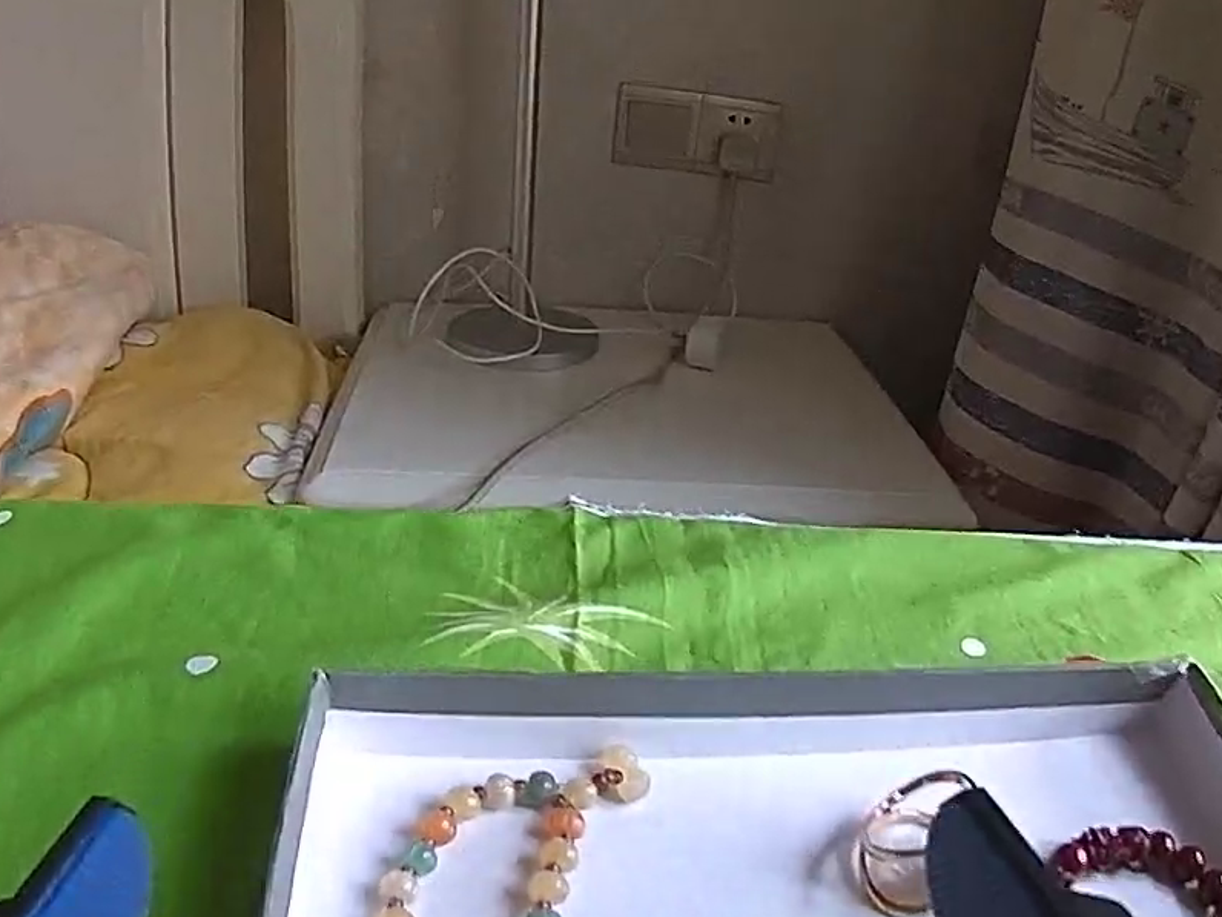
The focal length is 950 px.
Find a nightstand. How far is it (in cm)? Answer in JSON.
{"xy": [776, 435], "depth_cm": 78.0}
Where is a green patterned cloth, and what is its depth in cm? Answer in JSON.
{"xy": [34, 664], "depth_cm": 28.6}
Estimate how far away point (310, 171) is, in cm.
88.4
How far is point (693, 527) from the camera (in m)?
0.378
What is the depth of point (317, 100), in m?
0.845
